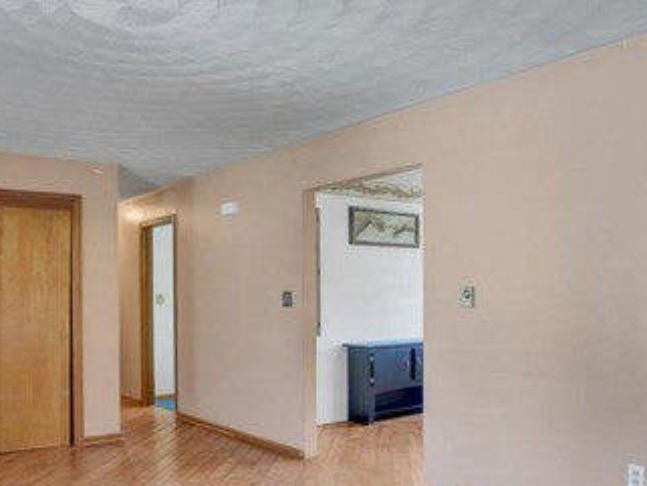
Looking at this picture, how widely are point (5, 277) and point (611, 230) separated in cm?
426

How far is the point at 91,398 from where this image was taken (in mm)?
5116

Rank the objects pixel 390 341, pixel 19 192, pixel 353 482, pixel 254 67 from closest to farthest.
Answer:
pixel 254 67 < pixel 353 482 < pixel 19 192 < pixel 390 341

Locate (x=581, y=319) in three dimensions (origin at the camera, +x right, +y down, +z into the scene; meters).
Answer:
(1.23, 0.38, 3.13)

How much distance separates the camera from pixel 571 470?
3.10m

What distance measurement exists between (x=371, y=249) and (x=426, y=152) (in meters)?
2.45

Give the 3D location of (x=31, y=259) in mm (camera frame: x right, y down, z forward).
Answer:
(-2357, 134, 4998)

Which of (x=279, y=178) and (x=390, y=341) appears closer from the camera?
(x=279, y=178)

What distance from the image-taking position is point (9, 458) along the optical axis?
4.62 meters

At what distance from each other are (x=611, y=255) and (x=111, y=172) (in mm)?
3984

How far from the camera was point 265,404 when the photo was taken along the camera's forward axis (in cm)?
509

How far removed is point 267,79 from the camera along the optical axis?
344cm

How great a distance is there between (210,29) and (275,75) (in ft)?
2.07

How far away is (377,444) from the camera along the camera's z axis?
5.11 metres

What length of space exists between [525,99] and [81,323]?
3.74 meters

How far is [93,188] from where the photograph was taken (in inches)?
210

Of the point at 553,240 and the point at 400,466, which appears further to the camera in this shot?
the point at 400,466

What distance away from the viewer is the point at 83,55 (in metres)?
3.04

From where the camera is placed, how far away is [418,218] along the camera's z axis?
680 cm

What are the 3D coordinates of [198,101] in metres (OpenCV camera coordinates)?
(-0.74, -0.81, 3.77)

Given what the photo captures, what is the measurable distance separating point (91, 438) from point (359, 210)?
10.5 ft

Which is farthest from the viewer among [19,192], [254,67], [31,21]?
[19,192]

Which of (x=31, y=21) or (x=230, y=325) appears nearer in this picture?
(x=31, y=21)
